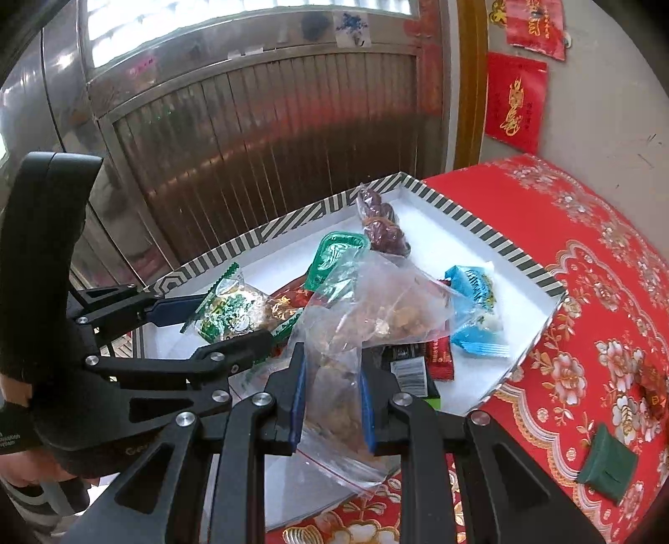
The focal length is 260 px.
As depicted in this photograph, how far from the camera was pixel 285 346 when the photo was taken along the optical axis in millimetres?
158

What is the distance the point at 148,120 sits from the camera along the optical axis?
0.260 meters

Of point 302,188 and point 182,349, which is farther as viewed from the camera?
point 302,188

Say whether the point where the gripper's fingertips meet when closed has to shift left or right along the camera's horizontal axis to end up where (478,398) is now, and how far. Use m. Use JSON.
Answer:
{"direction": "right", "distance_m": 0.099}

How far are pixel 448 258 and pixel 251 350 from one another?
19.1cm

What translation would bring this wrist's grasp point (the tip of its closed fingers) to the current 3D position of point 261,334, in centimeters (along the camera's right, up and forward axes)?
(-4.2, 0.7, 1.4)

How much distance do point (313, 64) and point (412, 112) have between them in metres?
0.269

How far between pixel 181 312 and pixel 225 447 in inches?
4.99

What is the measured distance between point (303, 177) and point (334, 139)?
100 millimetres

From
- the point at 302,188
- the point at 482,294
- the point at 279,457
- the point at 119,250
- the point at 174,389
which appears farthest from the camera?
the point at 302,188

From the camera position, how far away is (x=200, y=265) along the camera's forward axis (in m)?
0.221

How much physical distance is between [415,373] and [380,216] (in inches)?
5.52

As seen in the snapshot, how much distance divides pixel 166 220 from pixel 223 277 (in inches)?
12.65

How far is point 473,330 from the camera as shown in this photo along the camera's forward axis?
0.155 metres

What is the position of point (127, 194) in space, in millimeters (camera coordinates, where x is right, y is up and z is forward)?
(-337, 146, 307)

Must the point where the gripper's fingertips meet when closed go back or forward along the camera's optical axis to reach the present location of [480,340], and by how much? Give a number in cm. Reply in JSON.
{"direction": "forward", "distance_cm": 2.4}

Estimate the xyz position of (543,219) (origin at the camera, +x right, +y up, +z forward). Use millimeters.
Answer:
(295, 87, 260)

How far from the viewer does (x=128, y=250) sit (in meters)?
0.363

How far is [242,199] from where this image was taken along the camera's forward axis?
17.54 inches

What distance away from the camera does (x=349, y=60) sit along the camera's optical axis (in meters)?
0.344

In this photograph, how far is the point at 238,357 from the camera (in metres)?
0.121

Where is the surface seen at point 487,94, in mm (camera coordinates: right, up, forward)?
(419, 503, 455)

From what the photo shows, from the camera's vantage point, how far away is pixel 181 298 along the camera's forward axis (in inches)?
6.01

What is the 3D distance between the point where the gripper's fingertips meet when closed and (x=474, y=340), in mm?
100

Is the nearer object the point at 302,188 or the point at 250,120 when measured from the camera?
the point at 250,120

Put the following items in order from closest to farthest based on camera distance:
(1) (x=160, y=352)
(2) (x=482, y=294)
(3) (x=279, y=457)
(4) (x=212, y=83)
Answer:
(3) (x=279, y=457) → (2) (x=482, y=294) → (1) (x=160, y=352) → (4) (x=212, y=83)

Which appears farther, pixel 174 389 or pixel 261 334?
pixel 261 334
